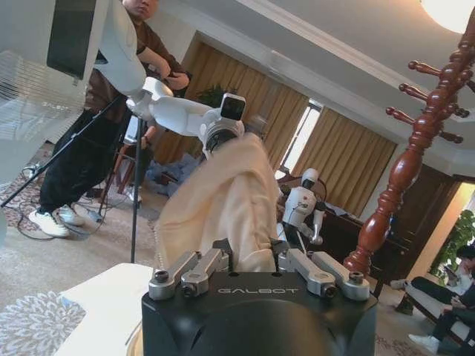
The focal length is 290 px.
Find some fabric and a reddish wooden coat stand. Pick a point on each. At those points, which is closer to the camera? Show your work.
Fabric: pixel (350, 156), depth ≈ 526.7 cm
Reddish wooden coat stand: pixel (454, 76), depth ≈ 92.7 cm
Comparison: 92.7 < 526.7
Closer: reddish wooden coat stand
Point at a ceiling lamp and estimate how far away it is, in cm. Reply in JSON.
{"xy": [450, 14], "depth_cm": 165.1}
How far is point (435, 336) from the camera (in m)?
2.862
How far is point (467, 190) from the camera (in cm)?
473.2
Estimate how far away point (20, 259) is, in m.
1.466
